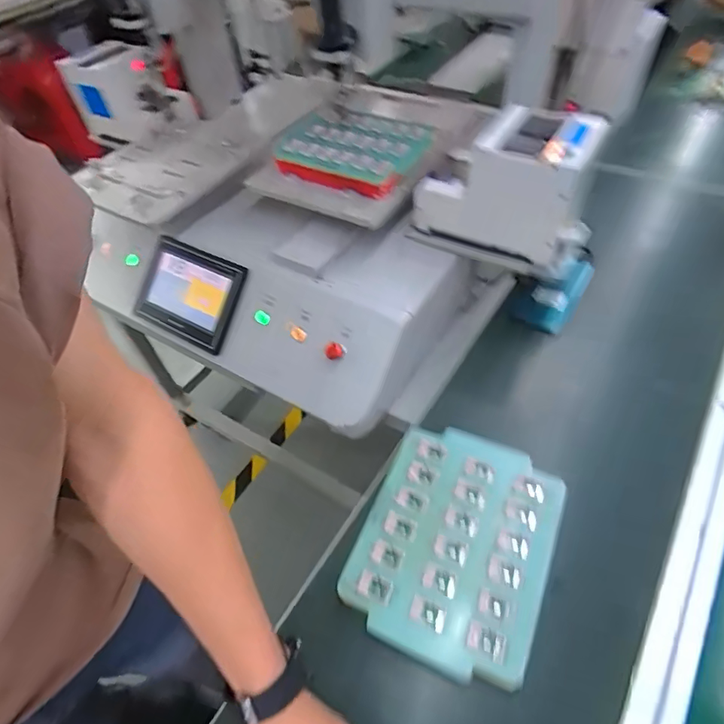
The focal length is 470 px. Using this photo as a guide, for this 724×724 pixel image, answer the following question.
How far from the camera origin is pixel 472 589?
45.6 cm

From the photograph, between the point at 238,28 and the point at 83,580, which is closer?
the point at 83,580

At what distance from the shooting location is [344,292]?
0.663 meters

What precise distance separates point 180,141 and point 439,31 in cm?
79.6

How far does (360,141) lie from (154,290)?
0.409 m

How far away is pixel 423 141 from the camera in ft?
2.348

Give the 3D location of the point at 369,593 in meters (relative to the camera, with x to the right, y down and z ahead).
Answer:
(0.008, 0.220, 0.450)

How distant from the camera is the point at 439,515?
0.501 m

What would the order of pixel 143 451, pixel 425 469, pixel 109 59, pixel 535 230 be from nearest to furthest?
1. pixel 143 451
2. pixel 425 469
3. pixel 535 230
4. pixel 109 59

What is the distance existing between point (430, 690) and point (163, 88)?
1.161 metres

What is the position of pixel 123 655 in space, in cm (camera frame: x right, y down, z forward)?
(-24.3, 29.9, 48.2)

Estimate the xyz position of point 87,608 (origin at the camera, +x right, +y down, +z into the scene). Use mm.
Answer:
(-227, 204, 391)

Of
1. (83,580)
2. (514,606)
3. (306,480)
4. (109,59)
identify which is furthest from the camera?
(306,480)

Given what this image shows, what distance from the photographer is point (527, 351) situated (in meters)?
0.680

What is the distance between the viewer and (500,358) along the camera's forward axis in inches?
27.38

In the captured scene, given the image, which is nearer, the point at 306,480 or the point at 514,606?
the point at 514,606

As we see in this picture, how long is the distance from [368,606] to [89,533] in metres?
0.255

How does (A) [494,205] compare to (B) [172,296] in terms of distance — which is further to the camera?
(B) [172,296]

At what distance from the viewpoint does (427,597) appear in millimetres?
451

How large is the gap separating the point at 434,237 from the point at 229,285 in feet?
1.054

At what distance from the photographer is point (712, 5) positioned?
1.258m

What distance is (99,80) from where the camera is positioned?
3.006 ft

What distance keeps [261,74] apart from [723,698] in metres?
2.007
